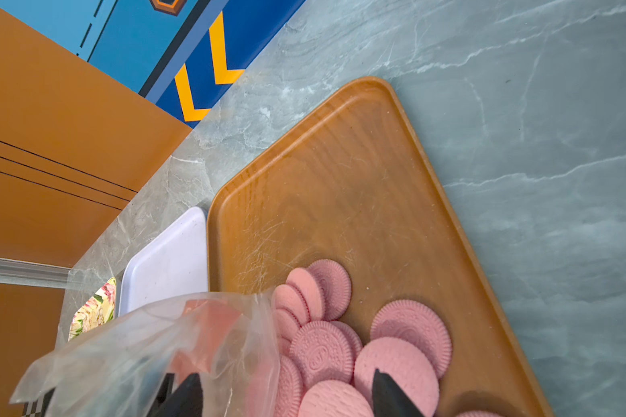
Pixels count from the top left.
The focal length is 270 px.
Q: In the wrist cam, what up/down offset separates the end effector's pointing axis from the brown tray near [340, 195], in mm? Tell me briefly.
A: A correction of 18 millimetres up.
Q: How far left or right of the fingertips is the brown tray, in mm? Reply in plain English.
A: 40 millimetres to the right to line up with the brown tray.
